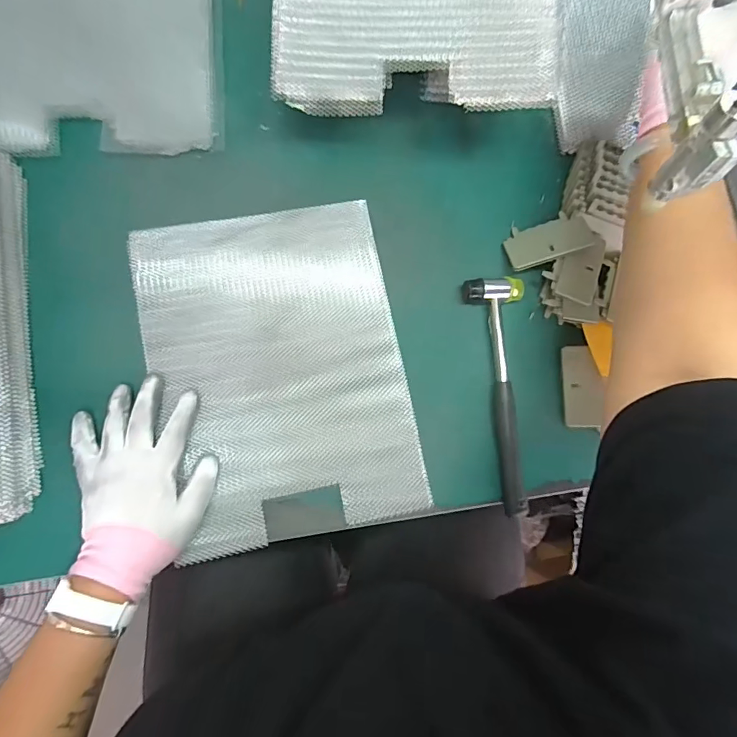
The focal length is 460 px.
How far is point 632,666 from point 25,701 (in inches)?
15.42

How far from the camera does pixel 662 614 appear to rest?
0.22 m

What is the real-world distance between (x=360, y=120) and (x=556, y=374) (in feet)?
1.18

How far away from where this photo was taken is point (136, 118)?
18.75 inches

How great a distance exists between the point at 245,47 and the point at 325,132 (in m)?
0.12

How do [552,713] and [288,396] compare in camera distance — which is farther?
[288,396]

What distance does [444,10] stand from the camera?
0.42 m

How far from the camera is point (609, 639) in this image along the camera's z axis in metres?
0.23

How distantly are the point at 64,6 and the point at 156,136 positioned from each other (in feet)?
0.55

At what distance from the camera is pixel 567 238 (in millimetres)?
486

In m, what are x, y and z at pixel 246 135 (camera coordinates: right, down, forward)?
(-0.132, -0.253, 0.498)

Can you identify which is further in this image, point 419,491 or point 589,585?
point 419,491

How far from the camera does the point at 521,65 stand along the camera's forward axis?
1.336ft

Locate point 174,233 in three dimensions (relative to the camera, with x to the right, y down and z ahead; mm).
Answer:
(-194, -135, 459)

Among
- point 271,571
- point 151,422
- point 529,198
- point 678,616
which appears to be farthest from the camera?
point 271,571

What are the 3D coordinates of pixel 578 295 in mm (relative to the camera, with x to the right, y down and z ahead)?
(219, -76, 479)

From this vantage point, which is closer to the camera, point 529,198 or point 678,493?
point 678,493

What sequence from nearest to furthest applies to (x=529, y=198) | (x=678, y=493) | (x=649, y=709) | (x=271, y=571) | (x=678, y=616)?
(x=649, y=709), (x=678, y=616), (x=678, y=493), (x=529, y=198), (x=271, y=571)

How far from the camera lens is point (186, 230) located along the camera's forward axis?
0.46 metres

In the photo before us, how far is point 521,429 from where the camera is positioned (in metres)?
0.48

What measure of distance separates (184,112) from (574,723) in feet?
1.92

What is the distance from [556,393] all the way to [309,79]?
39.0cm

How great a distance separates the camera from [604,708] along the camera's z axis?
19.7cm
